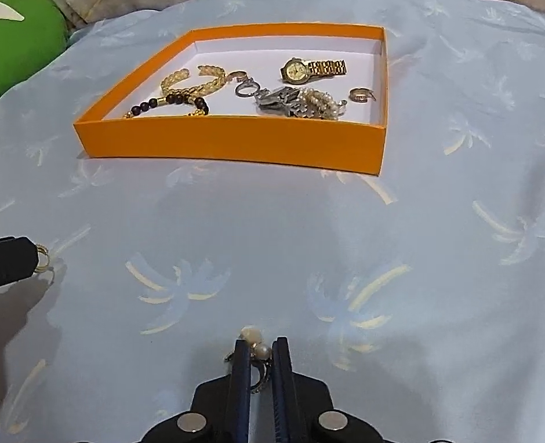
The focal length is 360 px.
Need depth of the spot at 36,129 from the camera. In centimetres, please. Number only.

30.8

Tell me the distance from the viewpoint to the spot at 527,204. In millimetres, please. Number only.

165

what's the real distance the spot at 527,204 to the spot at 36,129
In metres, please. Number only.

0.420

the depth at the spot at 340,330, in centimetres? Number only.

13.1

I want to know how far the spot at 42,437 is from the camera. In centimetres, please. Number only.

10.3

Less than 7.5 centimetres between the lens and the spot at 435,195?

Nope

